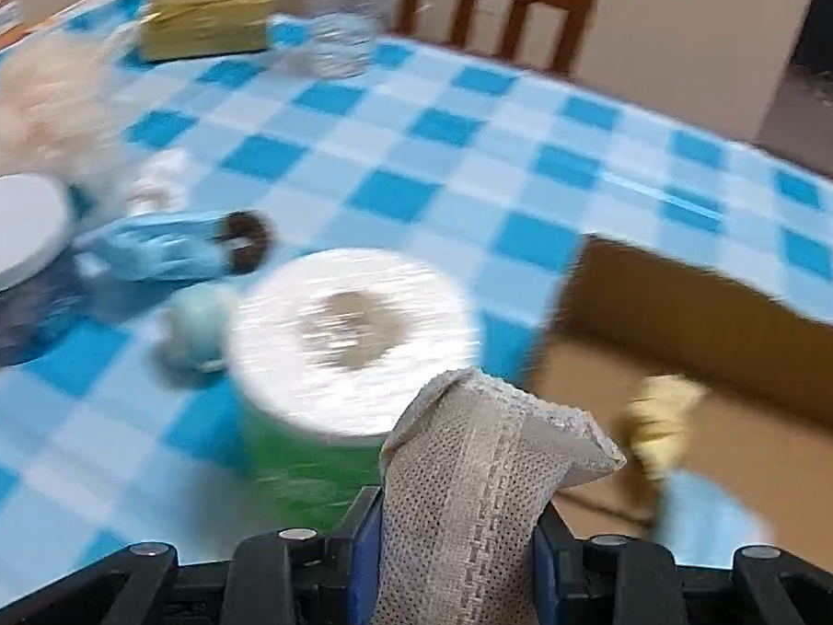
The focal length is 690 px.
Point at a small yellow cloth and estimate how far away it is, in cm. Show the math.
Pixel: (665, 400)
Endpoints: (628, 416), (687, 436)
Size in the image = sqrt((687 - 628)^2 + (436 - 416)^2) = 62 px
Actual size ≈ 3.3 cm
Distance from the camera = focal length * actual size / size in the image = 690 * 3.3 / 62 = 36.7 cm
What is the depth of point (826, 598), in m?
0.076
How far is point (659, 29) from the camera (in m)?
1.946
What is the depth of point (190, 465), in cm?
33.3
